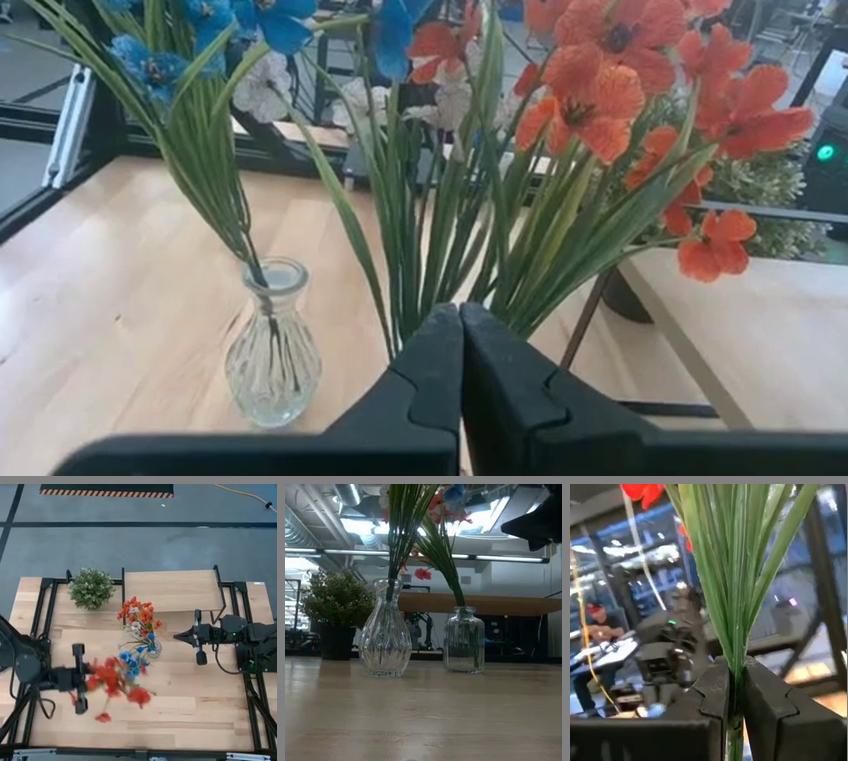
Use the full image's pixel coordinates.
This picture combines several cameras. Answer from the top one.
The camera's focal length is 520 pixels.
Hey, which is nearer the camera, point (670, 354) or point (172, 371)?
point (172, 371)
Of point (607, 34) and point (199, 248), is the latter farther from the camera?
yes
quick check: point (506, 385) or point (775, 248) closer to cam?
point (506, 385)
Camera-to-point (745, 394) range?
about 0.221 m
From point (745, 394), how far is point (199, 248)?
about 0.450 m
